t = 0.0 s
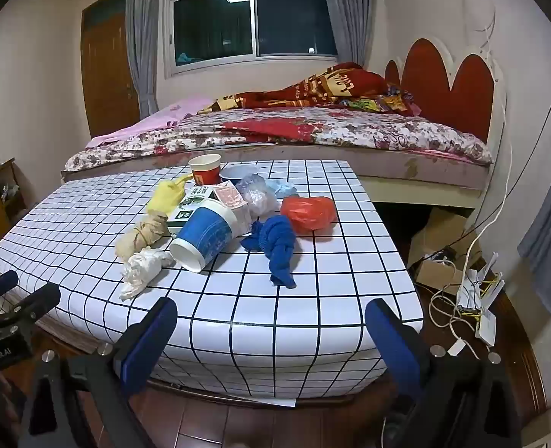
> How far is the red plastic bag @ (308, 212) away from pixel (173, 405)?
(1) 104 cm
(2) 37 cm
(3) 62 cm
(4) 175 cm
(3) 62 cm
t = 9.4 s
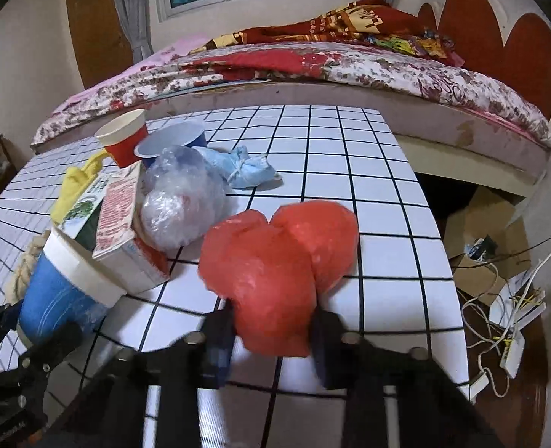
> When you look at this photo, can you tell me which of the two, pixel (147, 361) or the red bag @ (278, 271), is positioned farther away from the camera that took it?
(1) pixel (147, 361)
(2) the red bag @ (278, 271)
(2) the red bag @ (278, 271)
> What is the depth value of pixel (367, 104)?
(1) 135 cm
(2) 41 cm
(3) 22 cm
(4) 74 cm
(2) 41 cm
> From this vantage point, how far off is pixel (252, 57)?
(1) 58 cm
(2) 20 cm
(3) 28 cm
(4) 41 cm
(4) 41 cm
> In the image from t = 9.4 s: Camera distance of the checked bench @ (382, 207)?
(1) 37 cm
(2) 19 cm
(2) 19 cm
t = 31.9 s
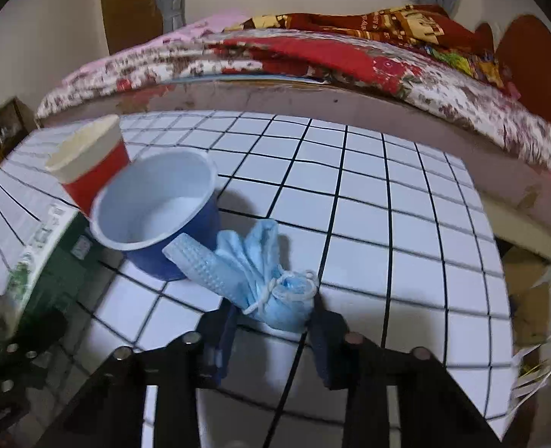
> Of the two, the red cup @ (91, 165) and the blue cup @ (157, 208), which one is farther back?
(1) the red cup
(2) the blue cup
(2) the blue cup
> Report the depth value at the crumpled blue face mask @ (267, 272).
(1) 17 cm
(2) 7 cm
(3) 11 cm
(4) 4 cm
(3) 11 cm
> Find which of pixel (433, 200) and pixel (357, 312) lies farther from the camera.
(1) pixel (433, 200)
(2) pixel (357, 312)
(1) pixel (433, 200)
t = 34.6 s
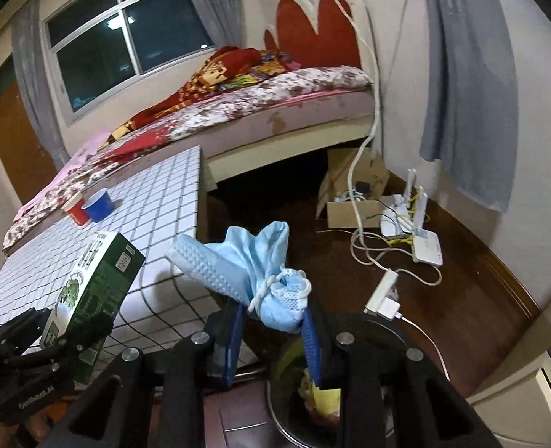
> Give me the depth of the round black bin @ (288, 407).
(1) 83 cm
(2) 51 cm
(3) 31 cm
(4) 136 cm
(3) 31 cm
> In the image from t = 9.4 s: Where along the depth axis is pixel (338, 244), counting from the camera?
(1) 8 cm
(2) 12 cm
(2) 12 cm
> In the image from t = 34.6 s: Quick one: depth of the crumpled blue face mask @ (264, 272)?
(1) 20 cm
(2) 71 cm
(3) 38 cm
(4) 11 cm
(4) 11 cm
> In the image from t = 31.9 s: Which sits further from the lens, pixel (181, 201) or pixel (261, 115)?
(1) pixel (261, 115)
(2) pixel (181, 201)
(1) pixel (261, 115)
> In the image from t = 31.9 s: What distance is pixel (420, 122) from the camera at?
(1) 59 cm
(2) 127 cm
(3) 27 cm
(3) 27 cm
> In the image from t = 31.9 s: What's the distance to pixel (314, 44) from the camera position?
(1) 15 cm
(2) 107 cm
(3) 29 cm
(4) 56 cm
(3) 29 cm
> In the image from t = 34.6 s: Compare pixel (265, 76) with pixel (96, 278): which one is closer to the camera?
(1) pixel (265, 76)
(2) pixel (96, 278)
(2) pixel (96, 278)
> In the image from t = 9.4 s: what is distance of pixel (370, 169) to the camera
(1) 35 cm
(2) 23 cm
(2) 23 cm
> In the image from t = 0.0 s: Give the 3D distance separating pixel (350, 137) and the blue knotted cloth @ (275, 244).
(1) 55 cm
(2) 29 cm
(1) 55 cm
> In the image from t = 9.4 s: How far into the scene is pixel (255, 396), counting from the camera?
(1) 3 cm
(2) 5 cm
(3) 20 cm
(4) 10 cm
(4) 10 cm
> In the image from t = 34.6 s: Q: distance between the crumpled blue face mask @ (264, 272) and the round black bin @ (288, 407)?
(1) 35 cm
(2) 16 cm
(1) 35 cm
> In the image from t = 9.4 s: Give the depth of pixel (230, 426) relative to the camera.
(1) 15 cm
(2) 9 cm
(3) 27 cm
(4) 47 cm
(2) 9 cm
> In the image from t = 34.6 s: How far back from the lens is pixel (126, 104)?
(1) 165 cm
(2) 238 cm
(1) 165 cm
